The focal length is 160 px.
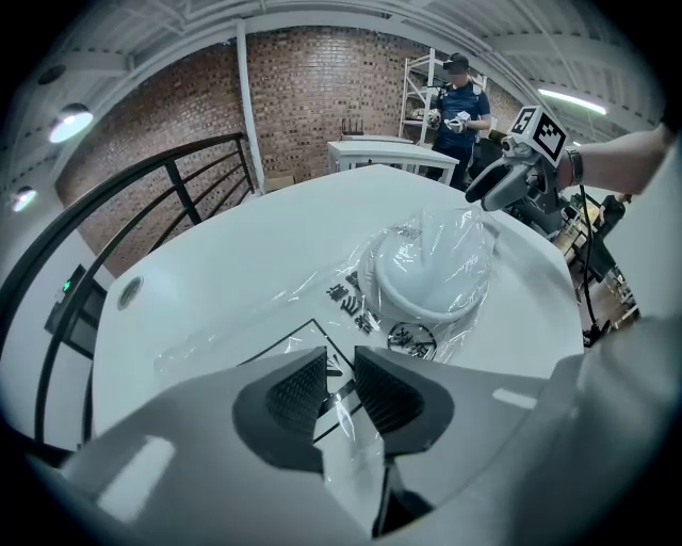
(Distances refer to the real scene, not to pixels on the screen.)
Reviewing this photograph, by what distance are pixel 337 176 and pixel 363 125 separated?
2.297 meters

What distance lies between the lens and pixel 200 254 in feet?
0.626

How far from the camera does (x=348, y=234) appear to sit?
21.5 cm

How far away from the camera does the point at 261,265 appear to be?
0.580ft

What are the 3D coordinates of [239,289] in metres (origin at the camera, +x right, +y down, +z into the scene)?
(-0.107, 0.020, 0.154)

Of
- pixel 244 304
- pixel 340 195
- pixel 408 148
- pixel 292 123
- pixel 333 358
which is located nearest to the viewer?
pixel 333 358

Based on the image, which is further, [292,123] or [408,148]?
[292,123]

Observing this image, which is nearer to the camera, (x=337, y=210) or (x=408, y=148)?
(x=337, y=210)

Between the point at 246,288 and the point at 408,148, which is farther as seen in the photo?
the point at 408,148

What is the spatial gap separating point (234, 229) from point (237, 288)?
0.411ft

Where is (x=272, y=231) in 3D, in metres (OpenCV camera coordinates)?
(-0.099, -0.055, 0.221)

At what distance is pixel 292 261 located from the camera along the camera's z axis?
7.11 inches

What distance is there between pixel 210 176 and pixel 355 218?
9.342 ft

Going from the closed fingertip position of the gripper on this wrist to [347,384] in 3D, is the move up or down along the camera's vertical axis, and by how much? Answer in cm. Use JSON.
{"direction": "down", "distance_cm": 2.7}

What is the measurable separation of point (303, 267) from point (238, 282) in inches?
2.94

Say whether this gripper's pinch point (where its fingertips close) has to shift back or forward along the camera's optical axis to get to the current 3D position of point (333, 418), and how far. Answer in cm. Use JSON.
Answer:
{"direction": "back", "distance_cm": 2.5}

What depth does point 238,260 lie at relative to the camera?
0.597 feet

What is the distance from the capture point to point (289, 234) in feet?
0.708

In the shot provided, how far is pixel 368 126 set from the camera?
1811 millimetres

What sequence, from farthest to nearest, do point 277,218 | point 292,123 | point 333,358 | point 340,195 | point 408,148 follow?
1. point 292,123
2. point 408,148
3. point 340,195
4. point 277,218
5. point 333,358

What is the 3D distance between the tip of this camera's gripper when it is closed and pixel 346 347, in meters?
0.011

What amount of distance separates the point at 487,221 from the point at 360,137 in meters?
2.035

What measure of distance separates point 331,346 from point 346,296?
47mm

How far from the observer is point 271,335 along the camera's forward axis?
124 millimetres

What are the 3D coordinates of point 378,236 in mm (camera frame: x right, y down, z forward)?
(51, -45, 210)

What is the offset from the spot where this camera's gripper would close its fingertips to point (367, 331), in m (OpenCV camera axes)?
(0.013, -0.003, 0.017)

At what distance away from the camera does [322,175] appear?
2.265 metres
